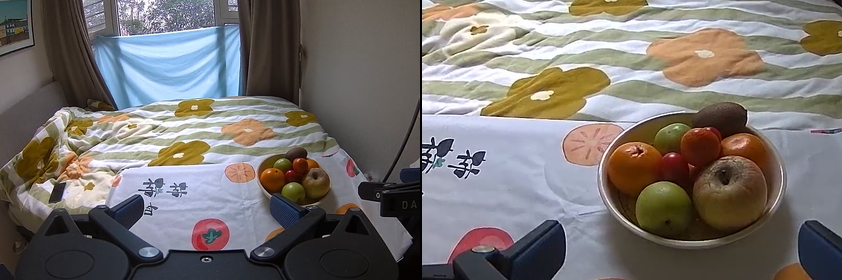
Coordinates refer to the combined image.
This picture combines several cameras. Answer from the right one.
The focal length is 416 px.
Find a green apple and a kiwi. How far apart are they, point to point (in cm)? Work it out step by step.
Green apple: at (663, 208), depth ≈ 38.1 cm
Kiwi: at (721, 116), depth ≈ 47.2 cm
Gap across the image ≈ 10.8 cm
Depth gap = 47.2 − 38.1 = 9.1 cm
Total distance = √(gap across the image² + depth gap²) = √(10.8² + 9.1²) = 14.1 cm
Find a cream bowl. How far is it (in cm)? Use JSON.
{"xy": [776, 188], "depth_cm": 42.5}
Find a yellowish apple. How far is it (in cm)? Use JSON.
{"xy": [730, 192], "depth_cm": 37.2}
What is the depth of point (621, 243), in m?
0.407
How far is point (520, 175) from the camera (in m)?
0.482
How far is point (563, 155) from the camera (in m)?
0.508
